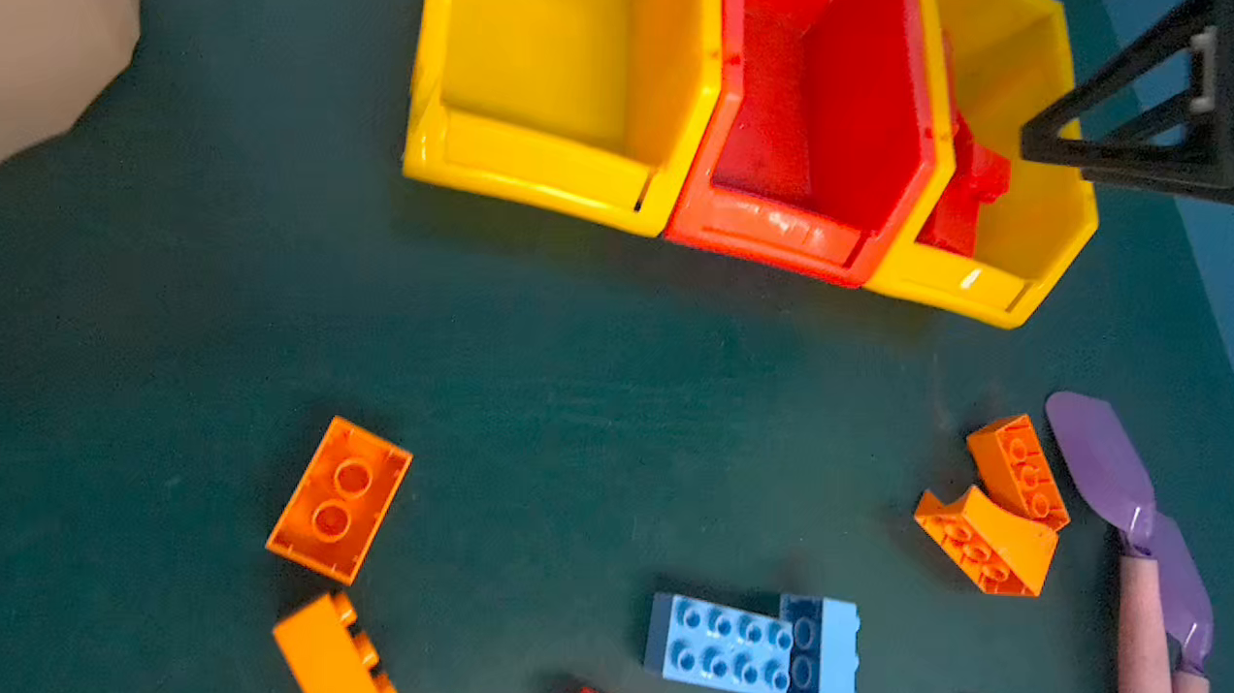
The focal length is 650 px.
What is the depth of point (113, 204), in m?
0.249
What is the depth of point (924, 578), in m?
0.362
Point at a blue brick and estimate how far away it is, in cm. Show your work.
Position in the image: (719, 648)
Endpoints: (648, 631), (788, 660)
Span in pixels = √((788 − 648)² + (660 − 631)²) = 143 px
Real span ≈ 6.7 cm
Distance = focal length × real span / span in pixels = 650 × 6.7 / 143 = 30.5 cm
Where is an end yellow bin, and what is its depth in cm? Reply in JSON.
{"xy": [570, 30], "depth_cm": 34.0}
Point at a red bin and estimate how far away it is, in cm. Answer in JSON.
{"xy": [823, 159], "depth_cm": 37.2}
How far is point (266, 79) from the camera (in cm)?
28.1
